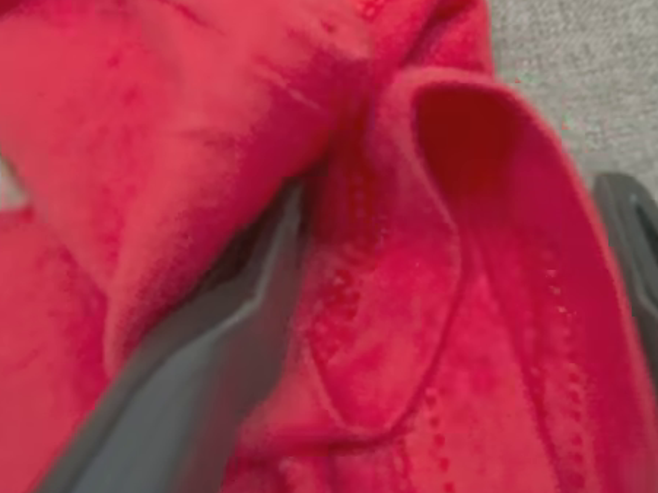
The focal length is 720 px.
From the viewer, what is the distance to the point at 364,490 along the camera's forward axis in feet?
0.287

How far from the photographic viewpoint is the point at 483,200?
0.309 ft

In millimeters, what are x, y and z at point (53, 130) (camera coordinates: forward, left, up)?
(98, 36, 16)

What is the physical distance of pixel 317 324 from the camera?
95mm

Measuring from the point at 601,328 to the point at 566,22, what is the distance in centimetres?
4.9

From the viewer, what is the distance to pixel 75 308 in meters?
0.102

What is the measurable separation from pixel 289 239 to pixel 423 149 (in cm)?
2.1

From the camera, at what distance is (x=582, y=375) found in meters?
0.086

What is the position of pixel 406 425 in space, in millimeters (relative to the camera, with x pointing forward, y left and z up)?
(88, -9, -21)

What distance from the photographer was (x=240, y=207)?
89 mm

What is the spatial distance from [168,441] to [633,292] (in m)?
0.053

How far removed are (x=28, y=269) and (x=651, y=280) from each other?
0.270 feet

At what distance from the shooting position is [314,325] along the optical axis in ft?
0.312

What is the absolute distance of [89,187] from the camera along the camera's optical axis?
96 mm

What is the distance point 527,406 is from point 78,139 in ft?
0.215

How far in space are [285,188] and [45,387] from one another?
0.130 feet

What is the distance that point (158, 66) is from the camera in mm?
95

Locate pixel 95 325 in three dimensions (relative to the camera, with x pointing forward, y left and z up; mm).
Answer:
(101, 30, -10)
